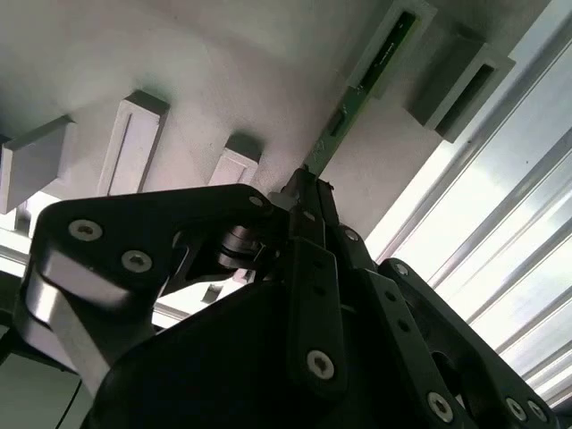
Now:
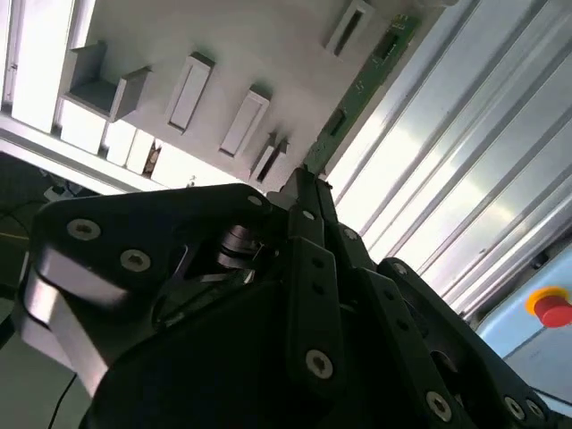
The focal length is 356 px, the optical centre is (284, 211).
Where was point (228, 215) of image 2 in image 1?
on the gripper
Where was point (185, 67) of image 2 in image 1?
[120, 117]
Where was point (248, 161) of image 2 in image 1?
hidden
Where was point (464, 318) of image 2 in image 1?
hidden
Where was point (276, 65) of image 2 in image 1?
[265, 105]
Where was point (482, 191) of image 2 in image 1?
out of view
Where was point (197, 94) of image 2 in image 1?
[145, 154]
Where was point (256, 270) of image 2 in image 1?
moved
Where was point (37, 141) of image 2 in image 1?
out of view
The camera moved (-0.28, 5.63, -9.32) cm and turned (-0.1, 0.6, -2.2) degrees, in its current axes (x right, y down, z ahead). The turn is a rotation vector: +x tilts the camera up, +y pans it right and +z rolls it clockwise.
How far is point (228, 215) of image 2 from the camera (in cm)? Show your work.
Same point in image 1: it moves with the camera, so can't triangulate
Estimated depth ≈ 10.5 cm
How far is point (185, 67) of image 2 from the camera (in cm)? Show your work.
Same point in image 1: (120, 117)
Lens distortion: small
With the camera's turn undone = (120, 117) rotated by (0.1, -0.6, 2.2) degrees = (119, 110)
Shift in x = 119 − 185 = -66 px
Pixels from centre = 119 − 284 = -165 px
Depth = (focal length × move right − pixels from centre × move ahead) ÷ shift = (356 × (-0.28) − (-165) × (-9.32)) ÷ (-66) = (-99.68 − 1537.8) ÷ (-66) = -1637.48 ÷ (-66) = 24.8 cm
